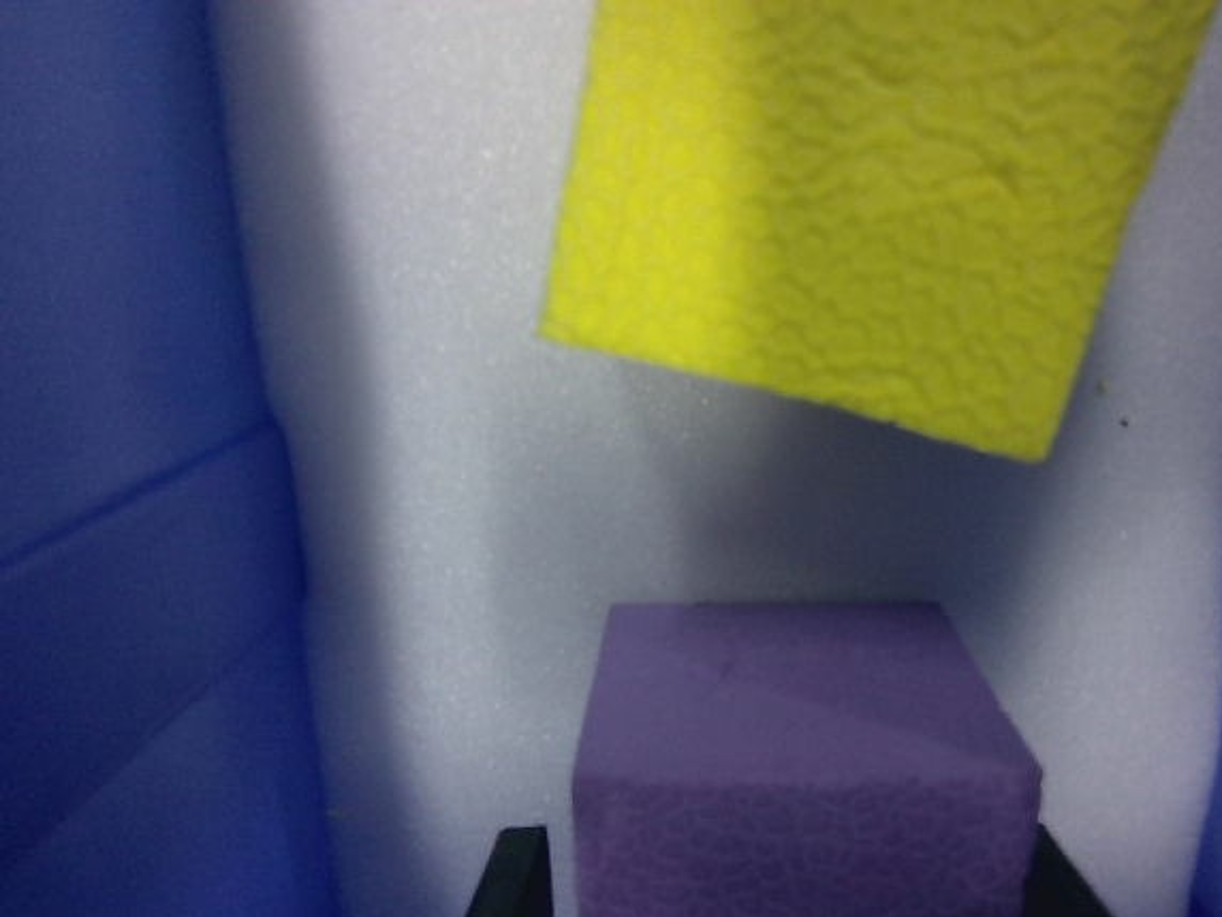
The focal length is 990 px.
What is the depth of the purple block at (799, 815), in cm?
12.5
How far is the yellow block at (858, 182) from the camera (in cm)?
10.1
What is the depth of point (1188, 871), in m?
0.20
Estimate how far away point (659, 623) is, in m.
0.17
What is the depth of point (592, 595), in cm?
17.9
